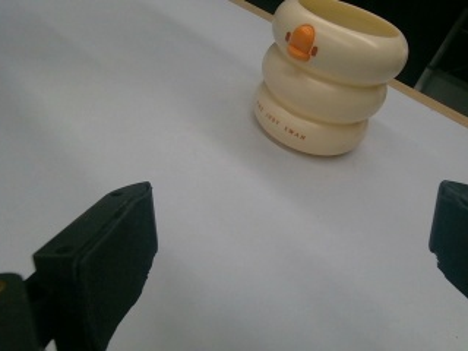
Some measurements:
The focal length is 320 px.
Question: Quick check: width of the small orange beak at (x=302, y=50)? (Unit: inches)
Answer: 0.7

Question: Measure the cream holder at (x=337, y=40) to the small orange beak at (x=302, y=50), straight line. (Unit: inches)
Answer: 0.9

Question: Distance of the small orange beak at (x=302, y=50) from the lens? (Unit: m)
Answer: 0.207

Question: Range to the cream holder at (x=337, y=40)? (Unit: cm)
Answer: 20.0

